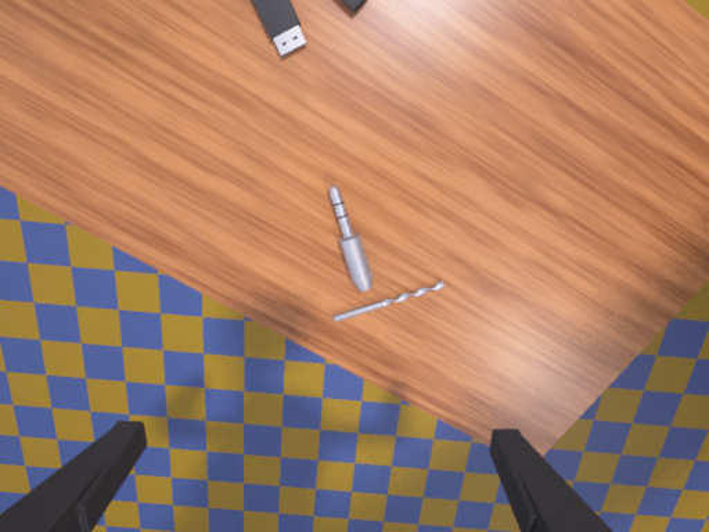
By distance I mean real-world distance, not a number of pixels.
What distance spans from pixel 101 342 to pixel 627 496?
1.256ft

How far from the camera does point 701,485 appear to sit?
311mm

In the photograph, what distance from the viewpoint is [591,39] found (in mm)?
218

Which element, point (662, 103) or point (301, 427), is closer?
point (662, 103)

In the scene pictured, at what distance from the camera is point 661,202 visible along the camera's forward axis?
9.63 inches

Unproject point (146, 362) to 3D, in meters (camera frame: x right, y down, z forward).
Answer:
(-0.137, 0.063, 0.284)

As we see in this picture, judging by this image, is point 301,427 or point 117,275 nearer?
point 117,275

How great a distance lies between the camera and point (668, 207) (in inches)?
9.66

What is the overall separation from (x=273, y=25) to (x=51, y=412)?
0.29 meters

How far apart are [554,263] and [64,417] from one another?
0.34 m

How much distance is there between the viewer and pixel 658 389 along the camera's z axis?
28.6cm

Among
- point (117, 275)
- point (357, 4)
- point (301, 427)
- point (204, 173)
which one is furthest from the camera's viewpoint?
point (301, 427)

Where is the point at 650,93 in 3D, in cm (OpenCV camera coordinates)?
(15.4, -9.0, 22.6)

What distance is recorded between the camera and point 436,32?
21.8 cm

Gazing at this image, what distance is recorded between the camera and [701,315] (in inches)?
10.54

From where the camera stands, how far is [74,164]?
242mm

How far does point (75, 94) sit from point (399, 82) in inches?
6.77
